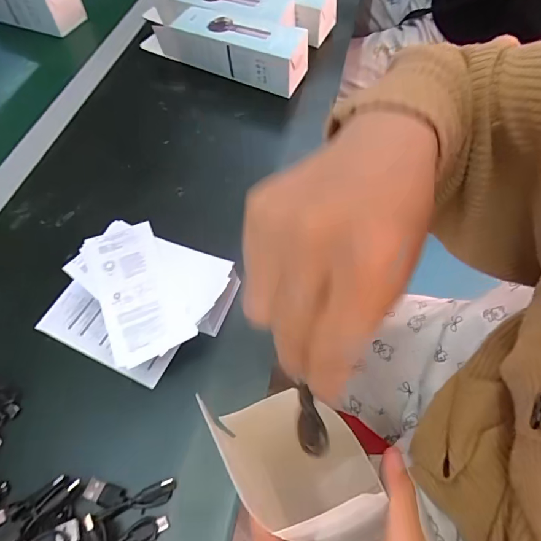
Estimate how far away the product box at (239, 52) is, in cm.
52.3
